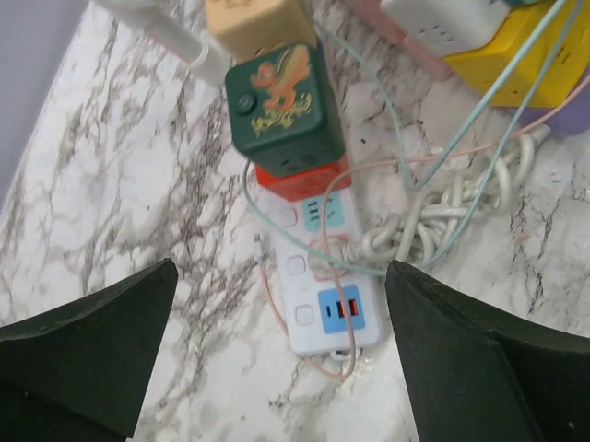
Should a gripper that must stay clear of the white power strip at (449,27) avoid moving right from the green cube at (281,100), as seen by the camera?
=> yes
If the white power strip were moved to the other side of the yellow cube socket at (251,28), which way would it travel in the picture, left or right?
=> left
